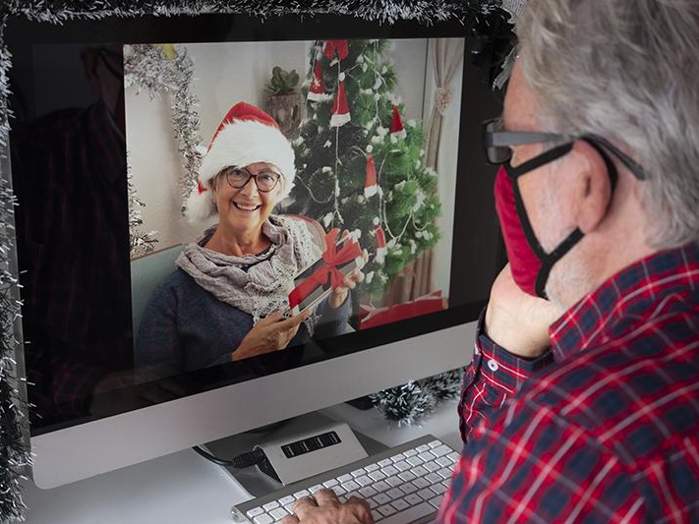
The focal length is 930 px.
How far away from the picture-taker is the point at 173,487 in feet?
3.93

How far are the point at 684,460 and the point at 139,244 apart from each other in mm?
628

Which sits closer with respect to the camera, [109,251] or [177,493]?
[109,251]

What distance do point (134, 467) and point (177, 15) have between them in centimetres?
60

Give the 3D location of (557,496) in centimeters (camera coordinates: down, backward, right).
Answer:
(16, -63, 14)

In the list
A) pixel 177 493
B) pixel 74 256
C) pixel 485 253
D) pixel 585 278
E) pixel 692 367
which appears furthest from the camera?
pixel 485 253

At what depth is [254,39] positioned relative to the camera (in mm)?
1051

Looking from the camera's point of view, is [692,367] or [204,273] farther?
[204,273]

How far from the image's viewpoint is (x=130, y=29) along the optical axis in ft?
3.13

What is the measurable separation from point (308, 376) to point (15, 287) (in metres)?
0.40

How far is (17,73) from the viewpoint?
2.94 ft

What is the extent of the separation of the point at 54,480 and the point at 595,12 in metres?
0.74

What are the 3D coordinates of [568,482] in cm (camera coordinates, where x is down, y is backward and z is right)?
(15, -63, 15)

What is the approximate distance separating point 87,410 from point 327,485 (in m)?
0.30

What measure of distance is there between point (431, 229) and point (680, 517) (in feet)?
2.41

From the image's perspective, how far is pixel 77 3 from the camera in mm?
911

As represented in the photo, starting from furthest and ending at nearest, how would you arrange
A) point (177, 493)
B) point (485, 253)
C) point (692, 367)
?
point (485, 253), point (177, 493), point (692, 367)

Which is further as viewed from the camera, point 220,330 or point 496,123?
point 220,330

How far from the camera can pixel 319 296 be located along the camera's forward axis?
1.21 meters

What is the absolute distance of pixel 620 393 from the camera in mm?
634

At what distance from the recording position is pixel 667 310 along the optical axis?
70 centimetres

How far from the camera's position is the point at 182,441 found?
1.13 m

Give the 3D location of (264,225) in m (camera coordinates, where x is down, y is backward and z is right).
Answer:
(-0.04, -1.12, -0.10)
